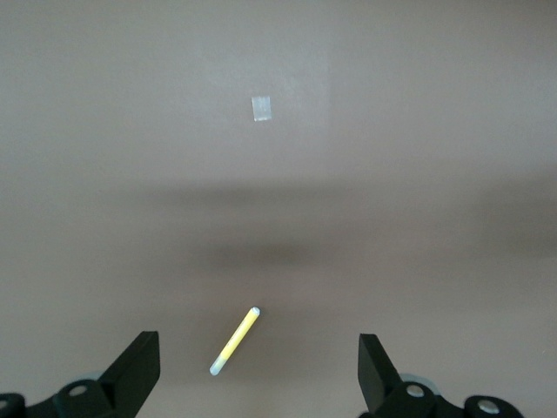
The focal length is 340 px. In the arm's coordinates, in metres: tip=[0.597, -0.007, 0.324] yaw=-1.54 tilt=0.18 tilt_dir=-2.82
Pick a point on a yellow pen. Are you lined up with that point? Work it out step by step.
Yellow pen: pixel (235, 340)
Going straight down, the gripper lands at: (261, 198)
Error right in the picture: about -0.049 m
Error up in the picture: about -0.225 m
Picture right, in the arm's axes = (cos(yaw), sin(yaw)) = (cos(-1.54), sin(-1.54)) = (0.031, -1.000)
Picture up, in the arm's axes = (-sin(yaw), cos(yaw)) = (1.000, 0.031)
Move = error right * picture right + error up * picture up = -0.049 * (0.031, -1.000) + (-0.225) * (1.000, 0.031) = (-0.227, 0.042) m
Target = tip + move = (0.597, -0.007) + (-0.227, 0.042) = (0.370, 0.035) m
Distance to move = sqrt((-0.227)^2 + 0.042^2) = 0.231 m
Lined up (within 0.02 m)? 0.231 >= 0.02, so no
